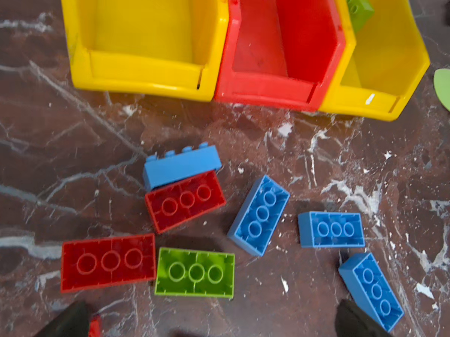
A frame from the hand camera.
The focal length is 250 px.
For horizontal centring in the image, the yellow bin @ <144, 1> has to move to the right.
In the image, the sideways direction away from the green brick @ <194, 273> for the gripper is right.
Gripper direction (vertical, image) to get away from the yellow bin @ <144, 1>: down.
Sliding the green brick @ <194, 273> over to the yellow bin @ <144, 1> would move it in the image in this vertical direction: up.
To avoid the red lego @ <191, 197>, the gripper should sidestep right.
the on-screen vertical direction for getting the yellow bin @ <144, 1> to the red lego @ <191, 197> is down
